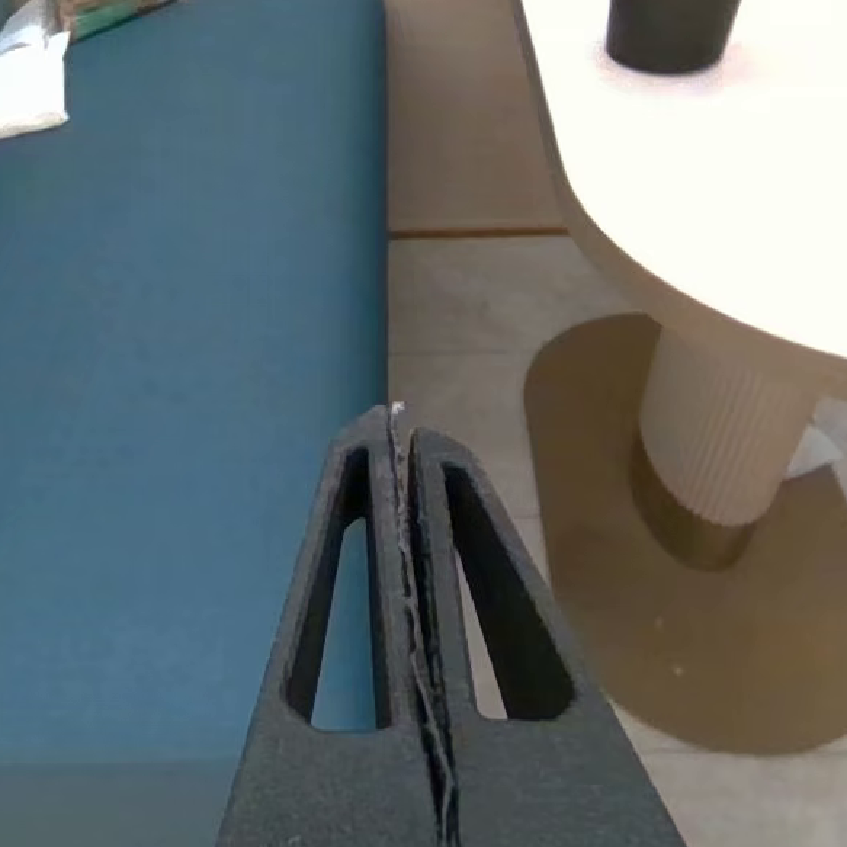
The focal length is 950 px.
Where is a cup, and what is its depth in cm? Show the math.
Location: (674, 7)
Edge pixels: (609, 11), (737, 11)
Apparent span = 737 - 609 = 128 px
True span ≈ 6.1 cm
Distance from the camera = focal length · true span / apparent span = 950 · 6.1 / 128 = 45.3 cm
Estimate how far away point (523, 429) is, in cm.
132.3
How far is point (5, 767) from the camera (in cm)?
51.8
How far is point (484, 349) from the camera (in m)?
1.436
